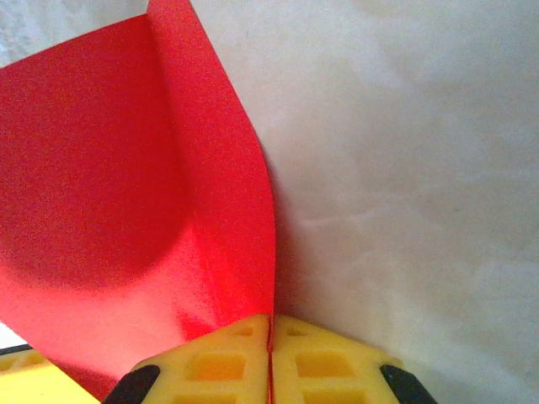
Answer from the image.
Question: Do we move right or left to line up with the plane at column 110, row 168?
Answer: left

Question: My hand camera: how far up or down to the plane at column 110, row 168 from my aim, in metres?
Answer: up: 0.038

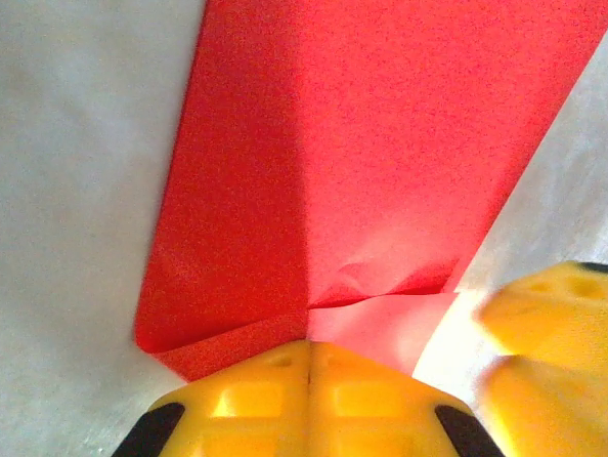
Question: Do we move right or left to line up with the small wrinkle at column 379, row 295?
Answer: right

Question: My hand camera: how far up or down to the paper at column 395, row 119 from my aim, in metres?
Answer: up: 0.055

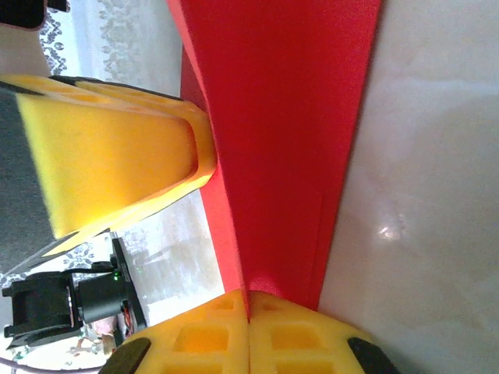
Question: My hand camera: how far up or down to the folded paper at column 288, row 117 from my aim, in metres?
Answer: up: 0.058

